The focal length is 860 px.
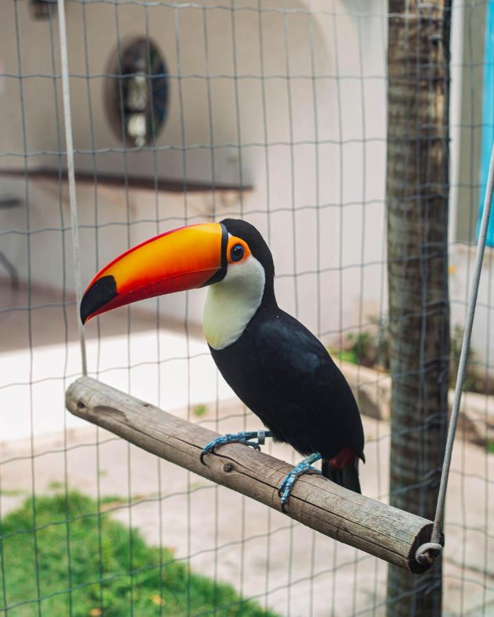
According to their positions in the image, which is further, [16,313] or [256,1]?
[16,313]

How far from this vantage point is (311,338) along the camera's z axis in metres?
1.56

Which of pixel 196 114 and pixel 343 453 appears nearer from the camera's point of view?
pixel 343 453

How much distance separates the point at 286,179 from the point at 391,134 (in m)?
2.83

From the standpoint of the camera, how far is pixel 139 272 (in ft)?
4.48

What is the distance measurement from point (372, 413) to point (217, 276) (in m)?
3.32

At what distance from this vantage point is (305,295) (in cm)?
514

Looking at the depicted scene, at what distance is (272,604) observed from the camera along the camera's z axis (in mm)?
3021

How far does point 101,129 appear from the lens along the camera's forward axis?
285 inches

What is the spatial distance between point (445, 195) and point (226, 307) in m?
1.31

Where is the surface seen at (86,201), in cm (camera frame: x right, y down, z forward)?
(-133, -89, 709)

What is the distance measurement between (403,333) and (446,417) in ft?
1.00

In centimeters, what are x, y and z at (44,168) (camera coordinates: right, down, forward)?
(-179, -124, 757)

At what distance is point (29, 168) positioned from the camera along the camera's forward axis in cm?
780

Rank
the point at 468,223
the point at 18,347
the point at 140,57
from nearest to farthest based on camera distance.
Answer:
1. the point at 468,223
2. the point at 18,347
3. the point at 140,57

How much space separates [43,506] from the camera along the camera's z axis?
140 inches

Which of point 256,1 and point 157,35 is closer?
point 256,1

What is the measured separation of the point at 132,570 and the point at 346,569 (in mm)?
888

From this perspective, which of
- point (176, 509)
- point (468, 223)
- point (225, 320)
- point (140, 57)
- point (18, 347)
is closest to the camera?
point (225, 320)

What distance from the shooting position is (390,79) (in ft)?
8.38

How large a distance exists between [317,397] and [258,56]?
415 cm

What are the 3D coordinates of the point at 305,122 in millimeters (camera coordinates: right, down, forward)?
(349, -1110, 5117)

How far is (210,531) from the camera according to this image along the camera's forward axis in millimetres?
3510
